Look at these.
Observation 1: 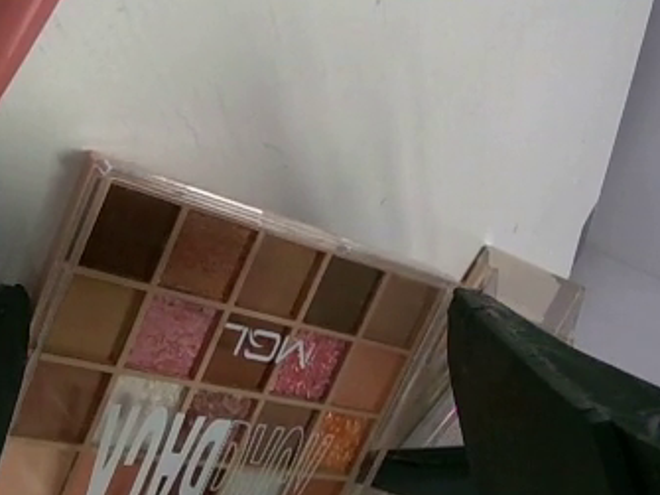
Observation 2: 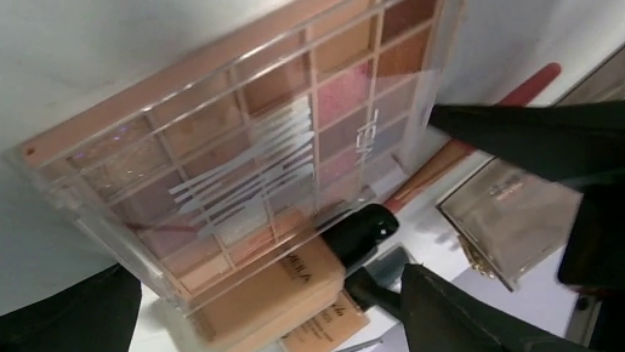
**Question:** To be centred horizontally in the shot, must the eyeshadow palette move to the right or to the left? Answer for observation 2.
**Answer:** right

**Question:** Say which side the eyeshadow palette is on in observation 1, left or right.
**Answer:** left

